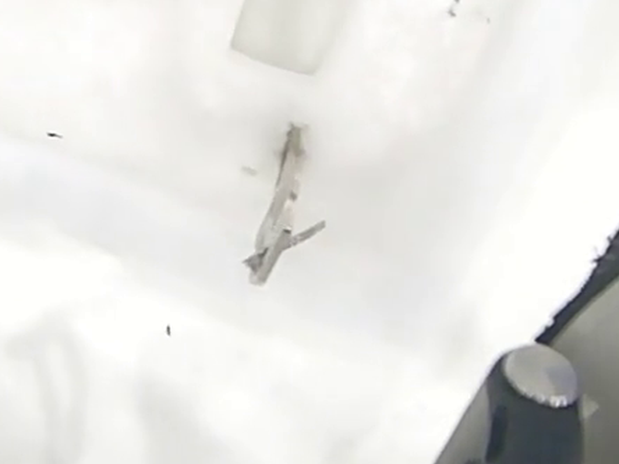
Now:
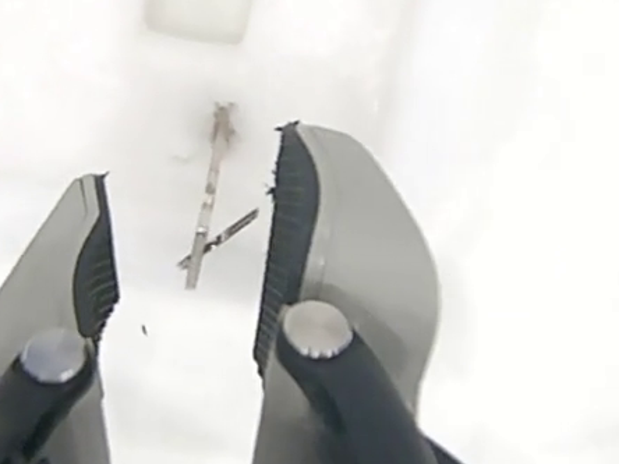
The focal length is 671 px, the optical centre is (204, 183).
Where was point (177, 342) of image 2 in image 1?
[196, 345]
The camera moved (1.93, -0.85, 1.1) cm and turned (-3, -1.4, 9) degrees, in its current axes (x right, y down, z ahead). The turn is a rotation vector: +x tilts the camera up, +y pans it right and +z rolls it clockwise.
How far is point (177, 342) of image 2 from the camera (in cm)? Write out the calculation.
Match in image 1: (196, 345)
Lens distortion: small
Corrected for the turn = (196, 345) rotated by (3, 1.4, -9) degrees = (235, 306)
Parallax in x = 235 − 177 = 58 px
Pixels from centre = 235 − 204 = 31 px
Depth = (focal length × move right − pixels from centre × move ahead) ÷ parallax = (671 × 1.93 − 31 × 1.1) ÷ 58 = (1295.03 − 34.1) ÷ 58 = 1260.93 ÷ 58 = 21.7 cm
